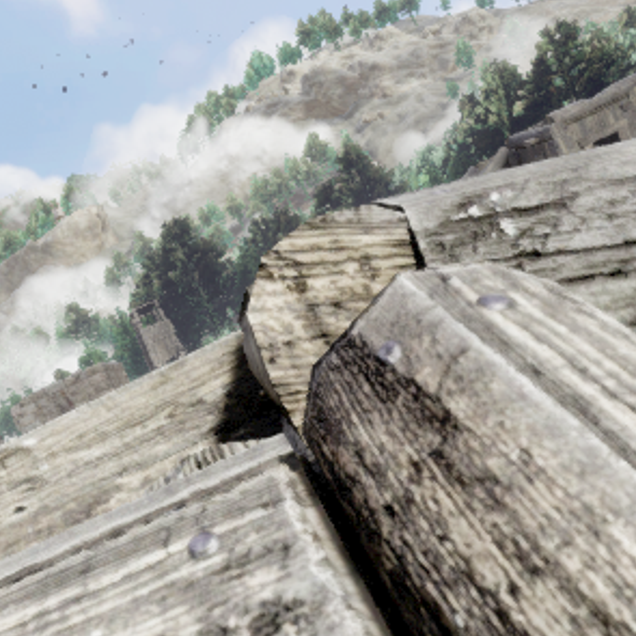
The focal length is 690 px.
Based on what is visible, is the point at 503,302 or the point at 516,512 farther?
the point at 503,302

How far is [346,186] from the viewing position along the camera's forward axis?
63402mm

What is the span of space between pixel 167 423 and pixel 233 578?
267 centimetres

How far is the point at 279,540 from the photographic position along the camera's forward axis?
0.78 meters

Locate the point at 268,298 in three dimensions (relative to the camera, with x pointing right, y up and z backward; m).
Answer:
(-0.08, 0.02, -1.12)

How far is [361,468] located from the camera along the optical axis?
0.77m

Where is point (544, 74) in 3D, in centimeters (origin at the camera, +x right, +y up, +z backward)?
(2095, 2197, -7313)

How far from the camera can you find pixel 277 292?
113 cm

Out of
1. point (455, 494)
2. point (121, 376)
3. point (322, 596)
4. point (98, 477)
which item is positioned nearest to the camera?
point (455, 494)

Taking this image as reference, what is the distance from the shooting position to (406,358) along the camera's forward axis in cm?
80

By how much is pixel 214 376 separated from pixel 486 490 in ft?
9.25

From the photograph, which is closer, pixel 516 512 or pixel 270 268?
pixel 516 512

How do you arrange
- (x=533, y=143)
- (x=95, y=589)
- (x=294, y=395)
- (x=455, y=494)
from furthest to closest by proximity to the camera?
(x=533, y=143), (x=294, y=395), (x=95, y=589), (x=455, y=494)

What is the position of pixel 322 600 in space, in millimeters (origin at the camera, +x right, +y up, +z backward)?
(5, -300, -691)

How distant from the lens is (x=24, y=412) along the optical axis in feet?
100

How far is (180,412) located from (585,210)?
252 centimetres

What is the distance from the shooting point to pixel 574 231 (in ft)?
3.75

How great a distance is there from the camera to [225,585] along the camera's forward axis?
75 cm

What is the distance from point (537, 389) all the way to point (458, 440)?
0.29 feet

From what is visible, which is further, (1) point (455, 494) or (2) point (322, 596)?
(2) point (322, 596)

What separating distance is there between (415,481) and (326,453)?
0.20 metres

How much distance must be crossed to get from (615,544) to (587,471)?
7 centimetres

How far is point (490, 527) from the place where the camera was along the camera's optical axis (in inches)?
23.6
